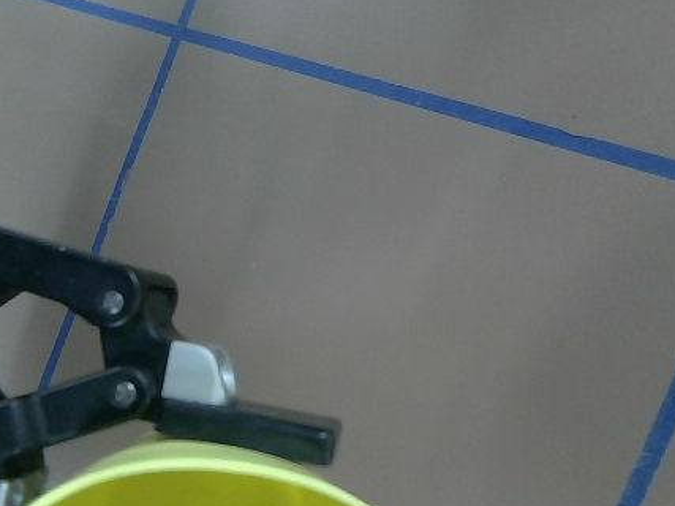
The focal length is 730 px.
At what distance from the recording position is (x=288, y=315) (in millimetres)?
472

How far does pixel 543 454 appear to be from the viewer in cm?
38.9

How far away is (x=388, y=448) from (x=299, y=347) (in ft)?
0.277

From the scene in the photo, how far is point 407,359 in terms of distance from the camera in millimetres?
431

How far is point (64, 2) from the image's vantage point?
0.620m

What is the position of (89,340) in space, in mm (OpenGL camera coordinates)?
(-189, -67, -550)

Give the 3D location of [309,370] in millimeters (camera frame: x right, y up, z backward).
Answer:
(-18, -74, -460)

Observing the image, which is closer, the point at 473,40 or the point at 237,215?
the point at 473,40

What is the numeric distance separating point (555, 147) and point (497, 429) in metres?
0.158

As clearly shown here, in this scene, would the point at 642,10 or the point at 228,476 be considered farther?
the point at 642,10

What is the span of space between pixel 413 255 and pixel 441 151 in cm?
6.5

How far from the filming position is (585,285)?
0.391 m

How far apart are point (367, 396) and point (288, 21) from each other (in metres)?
0.261

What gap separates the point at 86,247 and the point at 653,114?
0.410 meters

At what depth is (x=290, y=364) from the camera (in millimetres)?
467

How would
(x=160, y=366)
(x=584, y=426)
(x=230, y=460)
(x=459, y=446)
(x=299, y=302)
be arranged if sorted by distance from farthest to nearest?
(x=299, y=302)
(x=459, y=446)
(x=584, y=426)
(x=160, y=366)
(x=230, y=460)

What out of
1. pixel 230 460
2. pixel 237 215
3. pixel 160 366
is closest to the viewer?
pixel 230 460

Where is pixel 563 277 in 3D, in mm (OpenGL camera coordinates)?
(121, -13, -397)

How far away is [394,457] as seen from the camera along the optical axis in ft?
1.399

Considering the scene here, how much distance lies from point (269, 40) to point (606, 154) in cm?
24.3

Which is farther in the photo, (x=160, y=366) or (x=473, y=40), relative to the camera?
(x=473, y=40)

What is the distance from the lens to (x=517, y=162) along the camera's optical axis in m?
0.418

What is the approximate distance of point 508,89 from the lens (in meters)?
0.426
